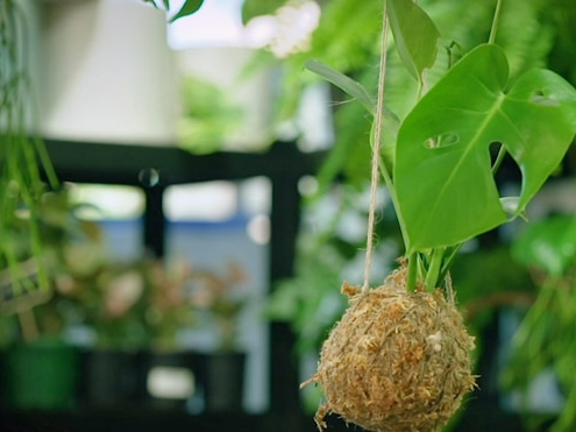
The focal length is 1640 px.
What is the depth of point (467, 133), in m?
1.270
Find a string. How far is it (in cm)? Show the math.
Location: (376, 154)
Edge pixels: (364, 291), (385, 2)
Size in pixels = √((385 − 364)² + (291 − 2)²) = 290 px
Actual size ≈ 23.0 cm
Distance = focal length × actual size / size in pixels = 1640 × 23.0 / 290 = 130.1 cm
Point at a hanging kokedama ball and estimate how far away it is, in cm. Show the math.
Location: (396, 361)
Edge pixels: (320, 430), (442, 294)
Size in pixels = √((442 − 320)² + (430 − 294)²) = 183 px
Actual size ≈ 14.7 cm
Distance = focal length × actual size / size in pixels = 1640 × 14.7 / 183 = 131.7 cm
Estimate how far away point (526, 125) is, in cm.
125.8
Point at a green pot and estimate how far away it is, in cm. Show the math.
Location: (41, 375)
Edge pixels: (6, 397), (77, 352)
Size in pixels = √((77 − 6)² + (397 − 352)²) = 84 px
Actual size ≈ 14.3 cm
Distance = focal length × actual size / size in pixels = 1640 × 14.3 / 84 = 279.2 cm
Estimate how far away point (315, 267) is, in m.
2.932
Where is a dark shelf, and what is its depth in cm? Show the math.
Location: (171, 163)
Edge pixels: (50, 158), (318, 163)
Size in pixels = √((318 − 50)² + (163 − 158)²) = 268 px
Actual size ≈ 47.8 cm
Distance = focal length × actual size / size in pixels = 1640 × 47.8 / 268 = 292.5 cm
